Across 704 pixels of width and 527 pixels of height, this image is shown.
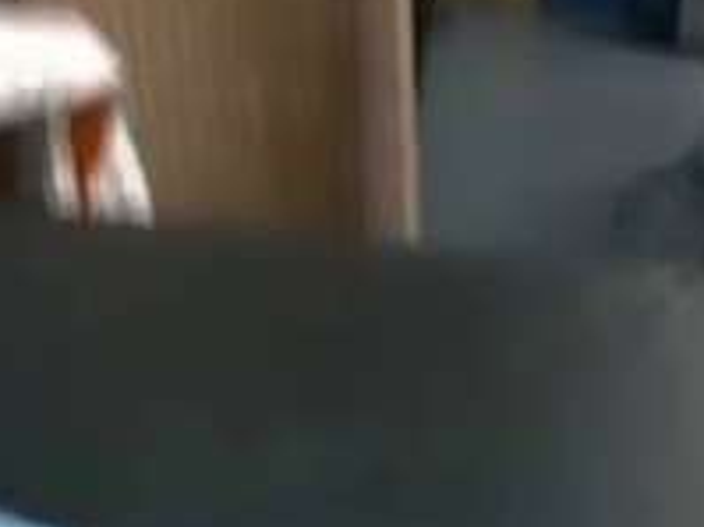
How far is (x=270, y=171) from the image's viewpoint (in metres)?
2.119

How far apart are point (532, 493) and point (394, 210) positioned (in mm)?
1253

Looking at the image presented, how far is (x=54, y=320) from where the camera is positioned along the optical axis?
54.7cm

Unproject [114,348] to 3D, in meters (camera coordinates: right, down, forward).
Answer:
(-0.095, 0.037, 0.516)

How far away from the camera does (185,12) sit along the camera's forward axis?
200.6 cm

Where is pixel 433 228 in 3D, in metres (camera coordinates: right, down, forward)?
(0.240, -0.098, 3.405)

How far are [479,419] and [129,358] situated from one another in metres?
0.153

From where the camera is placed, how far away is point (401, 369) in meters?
0.487

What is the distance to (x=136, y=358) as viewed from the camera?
50.8 cm

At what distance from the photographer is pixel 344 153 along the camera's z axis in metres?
2.136

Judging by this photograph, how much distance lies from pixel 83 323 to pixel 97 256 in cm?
8.5

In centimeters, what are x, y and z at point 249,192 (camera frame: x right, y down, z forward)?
(-16.4, -11.6, 212.6)

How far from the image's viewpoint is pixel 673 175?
3.891 m

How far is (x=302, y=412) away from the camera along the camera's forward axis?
45.6 cm

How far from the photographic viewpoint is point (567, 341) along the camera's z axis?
509 mm

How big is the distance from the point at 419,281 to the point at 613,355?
122mm
